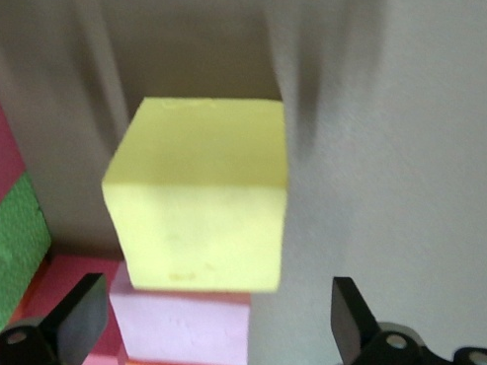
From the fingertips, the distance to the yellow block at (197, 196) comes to 62 mm.
